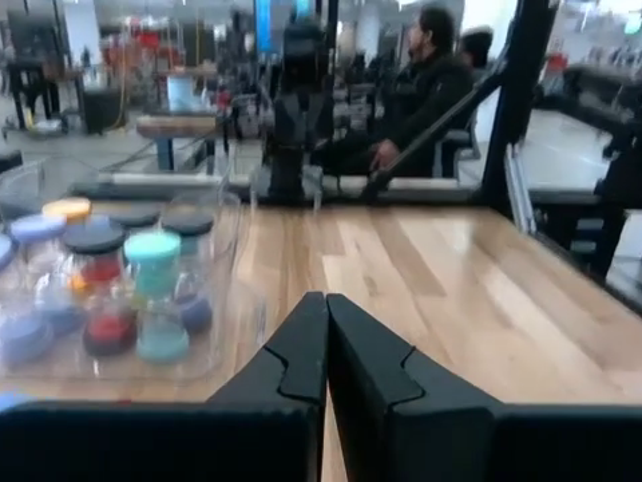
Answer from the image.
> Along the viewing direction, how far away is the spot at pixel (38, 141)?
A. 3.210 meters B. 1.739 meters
A
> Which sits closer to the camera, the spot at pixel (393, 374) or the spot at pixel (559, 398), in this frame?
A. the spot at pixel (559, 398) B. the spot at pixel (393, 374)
B
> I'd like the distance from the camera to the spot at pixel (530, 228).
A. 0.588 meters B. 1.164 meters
A
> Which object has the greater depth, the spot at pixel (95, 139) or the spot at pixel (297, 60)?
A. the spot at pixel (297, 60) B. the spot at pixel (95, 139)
B
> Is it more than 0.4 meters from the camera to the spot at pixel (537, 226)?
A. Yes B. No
A
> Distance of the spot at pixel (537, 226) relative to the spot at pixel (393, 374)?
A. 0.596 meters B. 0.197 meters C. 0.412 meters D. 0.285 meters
A
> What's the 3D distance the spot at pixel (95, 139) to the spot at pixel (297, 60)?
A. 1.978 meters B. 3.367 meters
B
